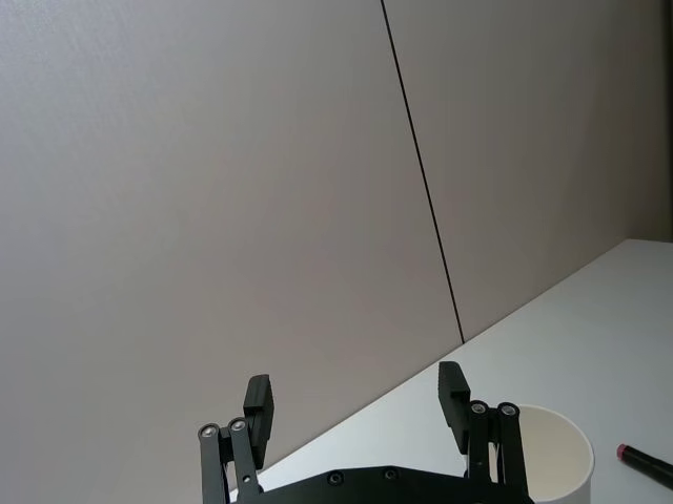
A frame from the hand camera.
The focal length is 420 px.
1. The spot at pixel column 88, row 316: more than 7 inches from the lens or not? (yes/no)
yes
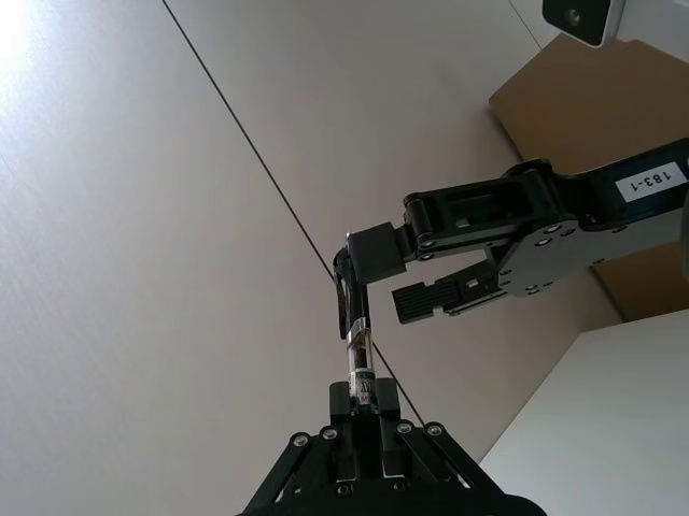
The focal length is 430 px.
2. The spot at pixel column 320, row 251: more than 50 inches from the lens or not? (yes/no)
no
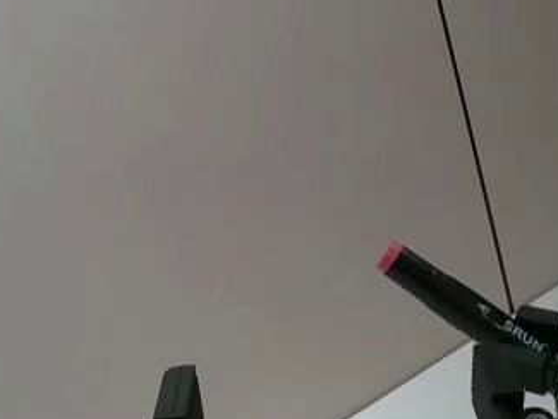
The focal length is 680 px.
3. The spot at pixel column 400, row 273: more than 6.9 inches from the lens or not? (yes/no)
yes
